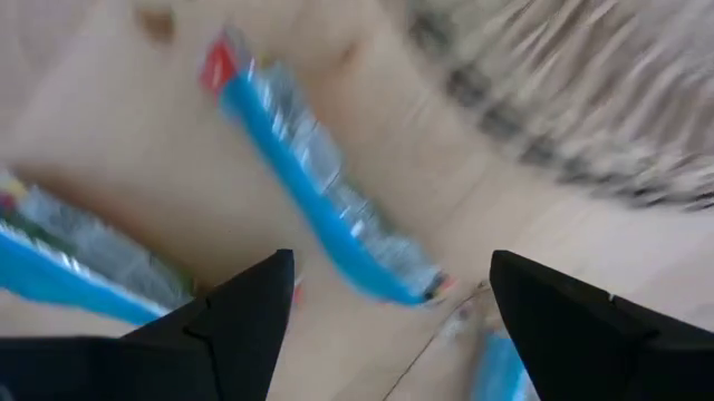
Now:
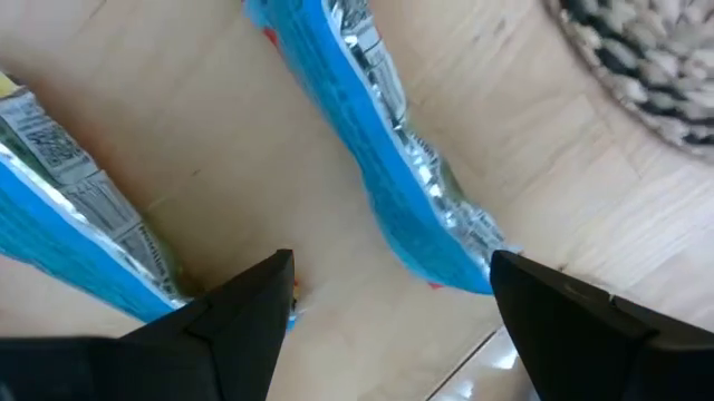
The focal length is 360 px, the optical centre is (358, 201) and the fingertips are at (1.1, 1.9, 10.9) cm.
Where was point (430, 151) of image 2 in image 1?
[363, 197]
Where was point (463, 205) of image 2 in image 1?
[391, 237]
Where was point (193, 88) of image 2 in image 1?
[181, 165]
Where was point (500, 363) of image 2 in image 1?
[442, 365]
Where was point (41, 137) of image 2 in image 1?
[55, 219]
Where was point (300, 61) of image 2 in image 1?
[258, 141]
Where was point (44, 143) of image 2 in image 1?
[58, 222]
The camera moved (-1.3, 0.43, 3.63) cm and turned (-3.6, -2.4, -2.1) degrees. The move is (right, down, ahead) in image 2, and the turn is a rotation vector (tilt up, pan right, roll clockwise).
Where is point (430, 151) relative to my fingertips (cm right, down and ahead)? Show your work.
Match in image 1: (363, 197)
Lens distortion: small
Corrected for the turn = (363, 197) rotated by (3.6, 2.4, 2.1) degrees = (379, 175)
Parallax in x = 379 - 430 = -51 px
Pixels from centre = 379 - 358 = 21 px
Depth = (focal length * move right - pixels from centre * move ahead) / parallax = (360 * (-1.3) - 21 * 3.63) / (-51) = (-468 - 76.23) / (-51) = -544.23 / (-51) = 10.7 cm
Right of the camera = (x - centre x) * depth / focal length = (430 - 358) * 10.7 / 360 = 2.1 cm
Down from the camera = (y - centre y) * depth / focal length = (151 - 201) * 10.7 / 360 = -1.5 cm
Offset = (right, down, depth) - fingertips = (2.1, -1.5, 10.7) - (1.1, 1.9, 10.9) = (1.0, -3.4, -0.2) cm
Between the fingers? no
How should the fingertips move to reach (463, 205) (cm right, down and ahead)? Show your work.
Match in image 1: (391, 237)
Lens distortion: small
Corrected for the turn = (391, 237) rotated by (3.6, 2.4, 2.1) degrees = (405, 216)
Parallax in x = 405 - 463 = -58 px
Pixels from centre = 405 - 358 = 47 px
Depth = (focal length * move right - pixels from centre * move ahead) / parallax = (360 * (-1.3) - 47 * 3.63) / (-58) = (-468 - 170.61) / (-58) = -638.61 / (-58) = 11.0 cm
Right of the camera = (x - centre x) * depth / focal length = (463 - 358) * 11.0 / 360 = 3.2 cm
Down from the camera = (y - centre y) * depth / focal length = (205 - 201) * 11.0 / 360 = 0.1 cm
Offset = (right, down, depth) - fingertips = (3.2, 0.1, 11.0) - (1.1, 1.9, 10.9) = (2.1, -1.8, 0.1) cm
Between the fingers? maybe
